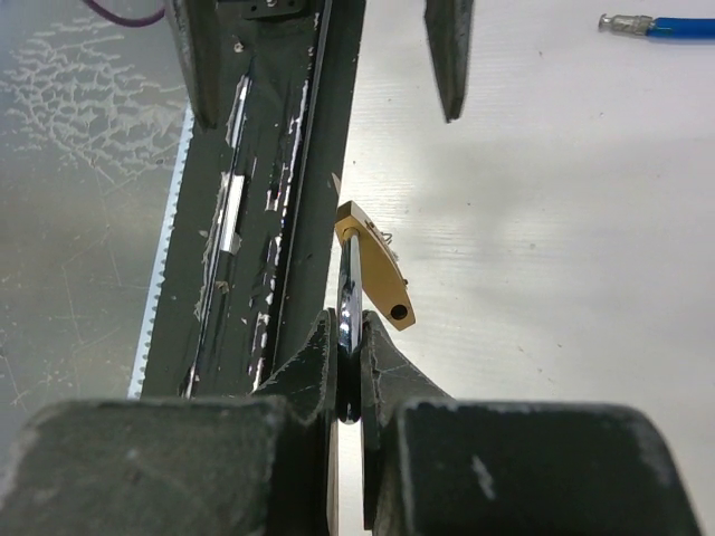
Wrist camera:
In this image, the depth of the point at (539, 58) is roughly 32.7 centimeters.
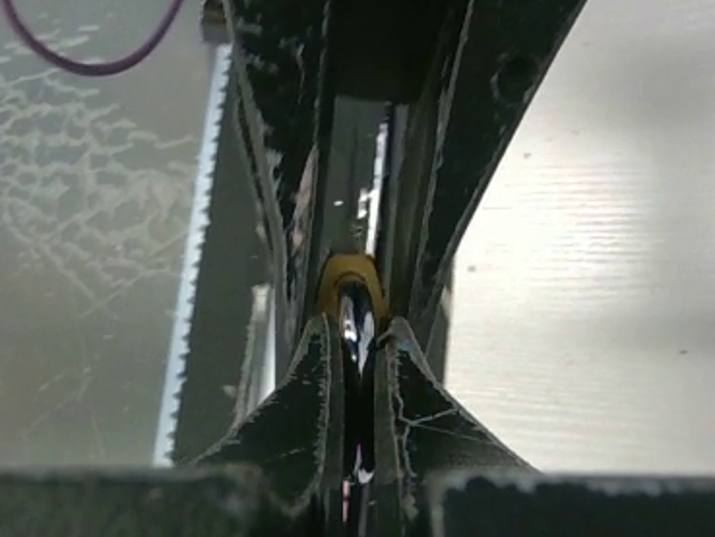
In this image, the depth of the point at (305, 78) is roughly 13.0 centimeters.
